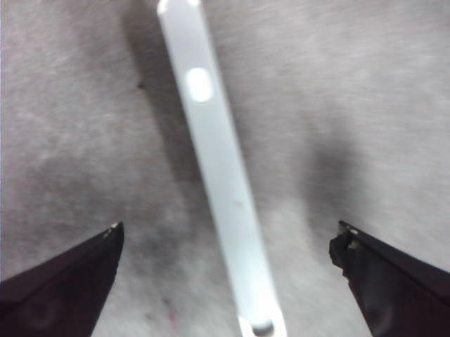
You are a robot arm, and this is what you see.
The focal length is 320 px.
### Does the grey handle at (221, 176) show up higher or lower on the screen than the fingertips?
higher

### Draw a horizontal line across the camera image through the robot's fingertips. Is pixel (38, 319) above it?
no

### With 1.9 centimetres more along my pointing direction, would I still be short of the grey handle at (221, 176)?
yes

